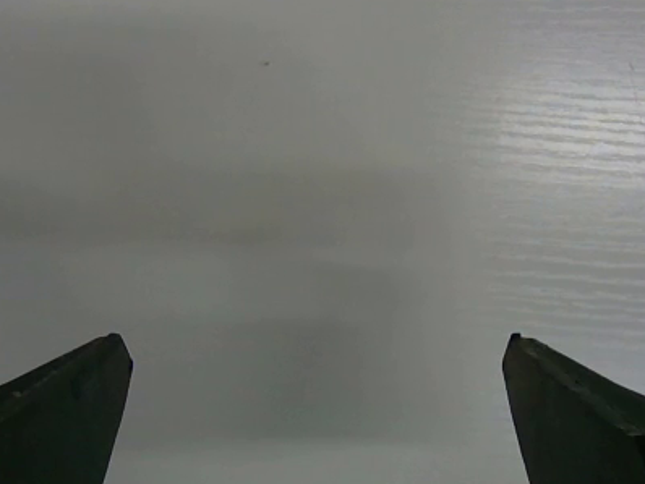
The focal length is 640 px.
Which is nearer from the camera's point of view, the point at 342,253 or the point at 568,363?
the point at 568,363

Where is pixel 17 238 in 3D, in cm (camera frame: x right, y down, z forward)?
(-10.3, -0.1, 21.7)

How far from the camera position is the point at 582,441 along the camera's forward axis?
0.101 meters

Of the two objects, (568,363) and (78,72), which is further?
(78,72)

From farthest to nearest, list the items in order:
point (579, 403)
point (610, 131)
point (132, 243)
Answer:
1. point (132, 243)
2. point (610, 131)
3. point (579, 403)

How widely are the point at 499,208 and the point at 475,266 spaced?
20mm

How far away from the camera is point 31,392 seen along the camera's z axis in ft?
0.355

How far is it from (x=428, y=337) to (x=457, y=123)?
7.0cm

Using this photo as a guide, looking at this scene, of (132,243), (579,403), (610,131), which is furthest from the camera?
(132,243)

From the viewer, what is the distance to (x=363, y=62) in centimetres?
19.6

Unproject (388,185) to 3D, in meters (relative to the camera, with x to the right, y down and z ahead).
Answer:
(0.021, -0.018, 0.202)

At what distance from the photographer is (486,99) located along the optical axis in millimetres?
195

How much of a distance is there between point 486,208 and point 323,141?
0.056 meters

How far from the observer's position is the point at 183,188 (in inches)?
8.21

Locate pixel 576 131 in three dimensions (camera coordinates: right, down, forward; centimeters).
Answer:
(7.8, -3.4, 19.4)

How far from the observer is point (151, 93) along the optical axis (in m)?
0.204

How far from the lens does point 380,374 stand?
0.703 feet

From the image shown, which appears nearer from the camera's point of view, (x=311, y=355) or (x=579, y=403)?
(x=579, y=403)

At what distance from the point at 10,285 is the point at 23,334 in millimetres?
18

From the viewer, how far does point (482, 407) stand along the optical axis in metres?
0.213

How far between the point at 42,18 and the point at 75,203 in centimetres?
5.8

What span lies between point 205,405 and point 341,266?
0.070 m

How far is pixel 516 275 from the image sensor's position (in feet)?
0.669
